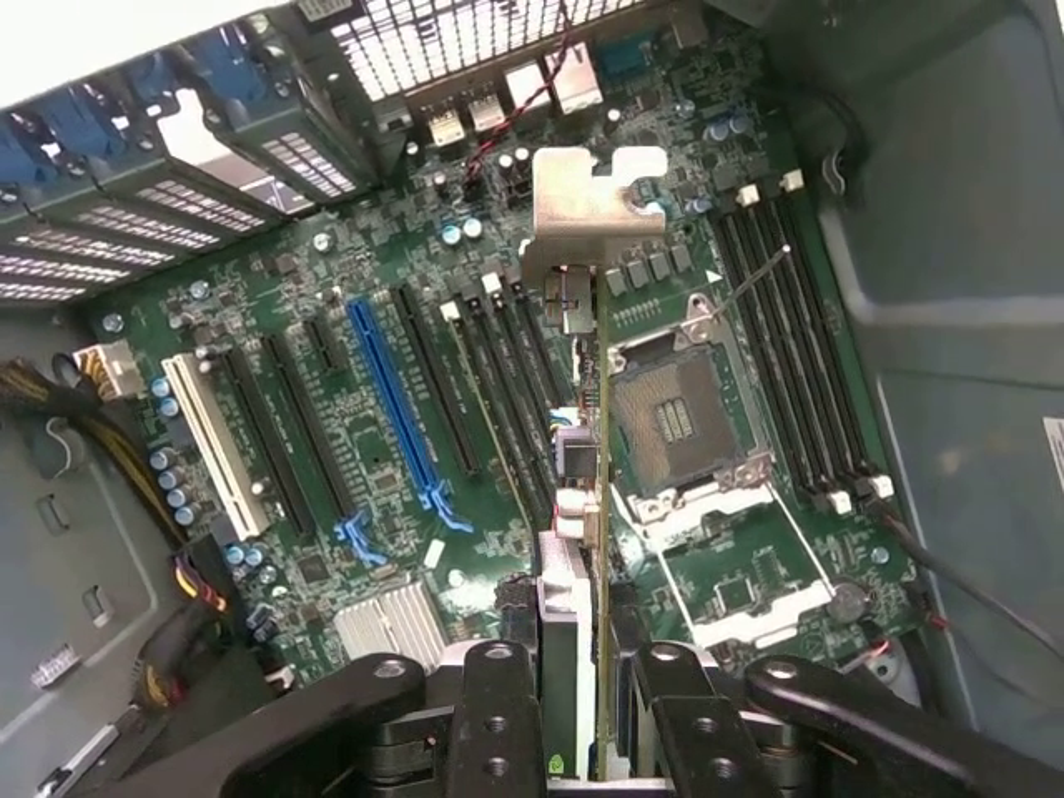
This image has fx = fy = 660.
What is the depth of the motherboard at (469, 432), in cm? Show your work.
True size ≈ 32.0 cm
Endpoints: (186, 527), (842, 308)
Apparent size = √((842 - 186)² + (527 - 308)²) = 692 px
Depth = focal length × true size / apparent size = 660 × 32.0 / 692 = 30.5 cm
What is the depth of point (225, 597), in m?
0.28
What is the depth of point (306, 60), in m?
0.19
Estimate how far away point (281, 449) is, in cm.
29.8
